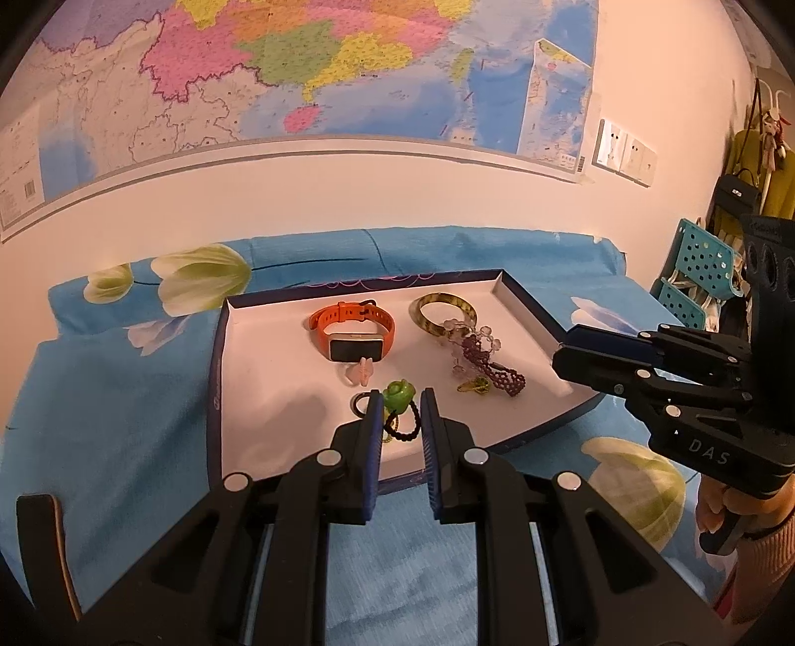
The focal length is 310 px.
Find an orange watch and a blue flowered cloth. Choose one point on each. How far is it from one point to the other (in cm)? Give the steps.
Orange watch: at (346, 348), depth ≈ 23.4 cm
Blue flowered cloth: at (150, 342), depth ≈ 22.6 cm
Difference in the image plane ≈ 20.3 cm
Depth difference = 23.4 - 22.6 = 0.8 cm
Straight-line distance = √(difference in the image plane² + depth difference²) = √(20.3² + 0.8²) = 20.3 cm
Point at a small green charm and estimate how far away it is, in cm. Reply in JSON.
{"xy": [398, 393], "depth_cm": 12.8}
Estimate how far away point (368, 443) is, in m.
0.088
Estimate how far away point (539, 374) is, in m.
0.257
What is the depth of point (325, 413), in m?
0.205
